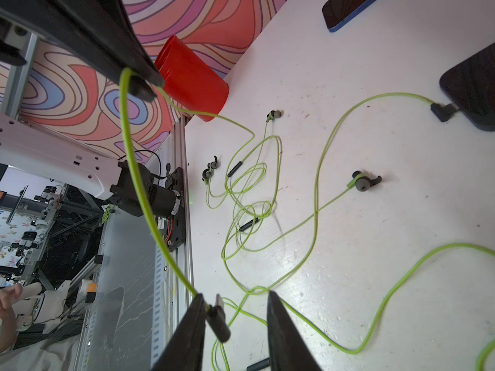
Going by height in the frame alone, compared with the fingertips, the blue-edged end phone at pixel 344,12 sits higher.
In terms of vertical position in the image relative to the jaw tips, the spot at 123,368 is further down.
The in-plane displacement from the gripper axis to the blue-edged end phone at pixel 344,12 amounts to 16 cm to the right and 17 cm up.
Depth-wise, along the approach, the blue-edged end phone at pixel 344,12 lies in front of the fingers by 34 cm.
